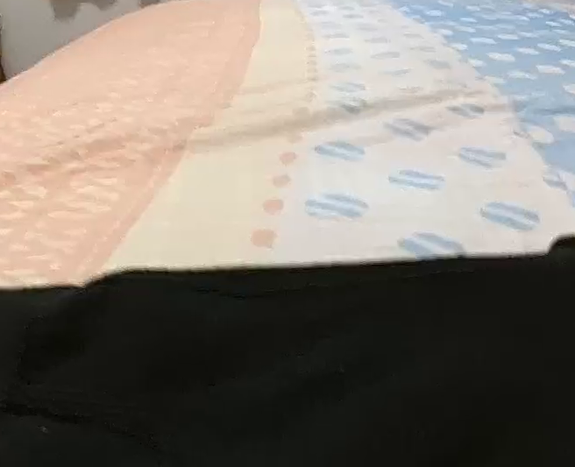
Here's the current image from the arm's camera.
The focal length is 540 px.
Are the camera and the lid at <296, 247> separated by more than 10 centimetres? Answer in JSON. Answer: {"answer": null}
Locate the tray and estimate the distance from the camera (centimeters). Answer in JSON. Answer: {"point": null, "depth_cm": null}
Compare the depth of the surface at <543, 117> and the surface at <274, 267>. Which is farther? Answer in JSON. Answer: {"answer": "surface at <543, 117>"}
what is distance of the bed at <117, 152> to the camera
Measure in centimeters. Answer in JSON. Answer: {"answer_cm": 34.0}
How far is the surface at <526, 32> from the surface at <24, 439> in centimeters? Answer in JSON. Answer: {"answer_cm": 77.3}
